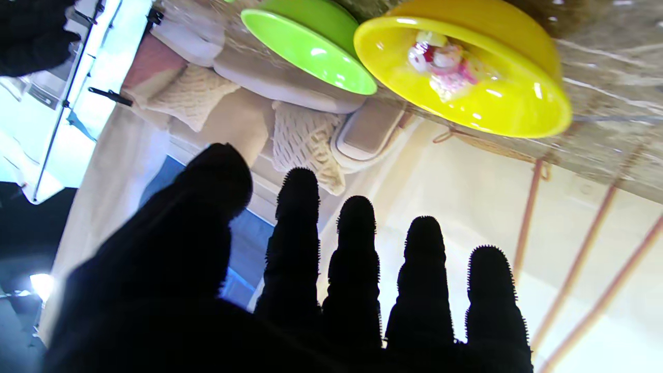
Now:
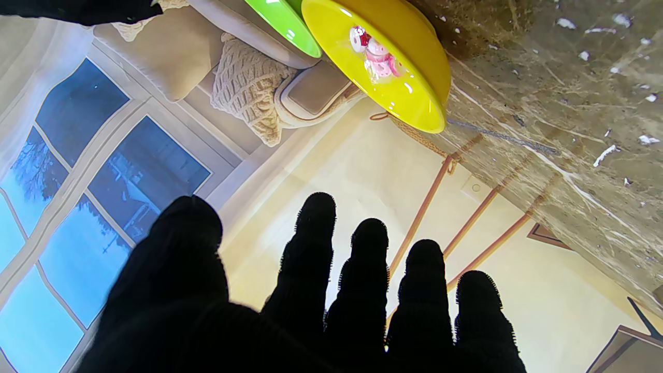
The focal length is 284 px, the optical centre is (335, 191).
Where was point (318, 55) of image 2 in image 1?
[373, 90]
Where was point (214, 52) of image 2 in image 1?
[268, 120]
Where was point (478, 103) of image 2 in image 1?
[592, 85]
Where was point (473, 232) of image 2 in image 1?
[602, 245]
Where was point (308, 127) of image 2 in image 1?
[370, 167]
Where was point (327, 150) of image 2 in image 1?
[395, 186]
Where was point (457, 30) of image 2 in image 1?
[558, 1]
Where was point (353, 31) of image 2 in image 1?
[413, 51]
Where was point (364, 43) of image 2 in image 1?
[429, 59]
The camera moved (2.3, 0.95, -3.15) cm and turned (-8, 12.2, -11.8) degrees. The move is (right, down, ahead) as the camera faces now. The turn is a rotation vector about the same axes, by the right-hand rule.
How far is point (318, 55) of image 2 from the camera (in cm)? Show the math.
In image 1: (373, 90)
Lens distortion: small
Corrected for the turn = (373, 90) rotated by (8, -12.2, 11.8) degrees = (338, 49)
Disparity in x = 338 - 318 = 20 px
Pixels from centre = 338 - 335 = 3 px
Depth = (focal length * move right - pixels from centre * move ahead) / disparity = (284 * 2.3 - 3 * (-3.15)) / 20 = (653.2 - (-9.45)) / 20 = 662.65 / 20 = 33.1 cm
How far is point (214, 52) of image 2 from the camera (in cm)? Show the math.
In image 1: (268, 120)
Lens distortion: small
Corrected for the turn = (268, 120) rotated by (8, -12.2, 11.8) degrees = (218, 48)
Disparity in x = 218 - 214 = 4 px, too small to triangulate
Depth by eye ≈ 65.6 cm
